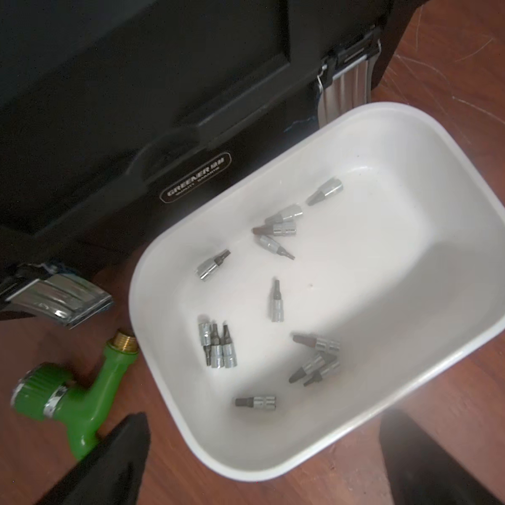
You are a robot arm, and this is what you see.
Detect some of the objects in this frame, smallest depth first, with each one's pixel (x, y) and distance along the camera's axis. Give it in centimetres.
1. green plastic faucet: [49, 391]; 23.3 cm
2. silver screwdriver bit socket: [318, 376]; 23.7 cm
3. silver screwdriver bit socket: [320, 359]; 23.7 cm
4. silver screwdriver bit socket: [330, 346]; 23.8 cm
5. silver screwdriver bit socket: [268, 402]; 23.9 cm
6. silver screwdriver bit socket: [216, 357]; 24.4 cm
7. silver screwdriver bit socket: [228, 353]; 24.4 cm
8. silver screwdriver bit socket: [277, 309]; 24.7 cm
9. silver screwdriver bit socket: [205, 328]; 24.8 cm
10. silver screwdriver bit socket: [333, 186]; 25.4 cm
11. silver screwdriver bit socket: [289, 228]; 25.5 cm
12. silver screwdriver bit socket: [204, 270]; 25.6 cm
13. silver screwdriver bit socket: [292, 211]; 25.7 cm

